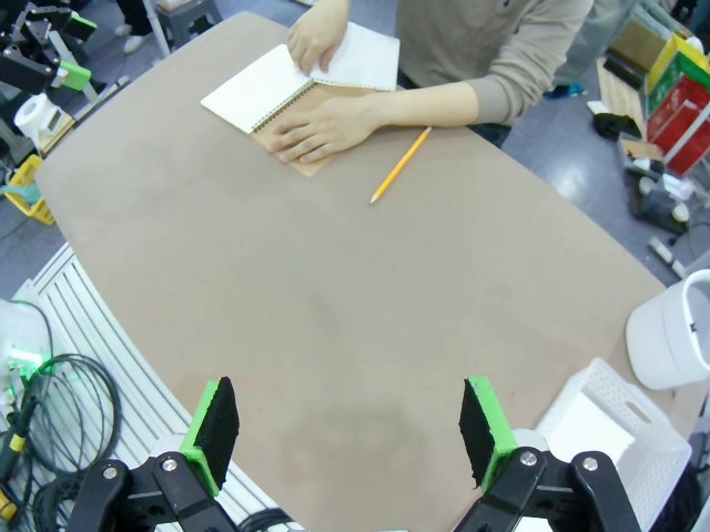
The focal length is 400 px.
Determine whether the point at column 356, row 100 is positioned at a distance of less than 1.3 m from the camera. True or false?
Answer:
true
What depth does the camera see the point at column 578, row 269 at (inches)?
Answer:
approximately 20.8 in
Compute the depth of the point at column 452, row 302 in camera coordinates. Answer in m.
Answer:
approximately 0.512 m
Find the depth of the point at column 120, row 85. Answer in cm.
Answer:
approximately 194.8 cm
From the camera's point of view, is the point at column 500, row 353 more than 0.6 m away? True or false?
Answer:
false
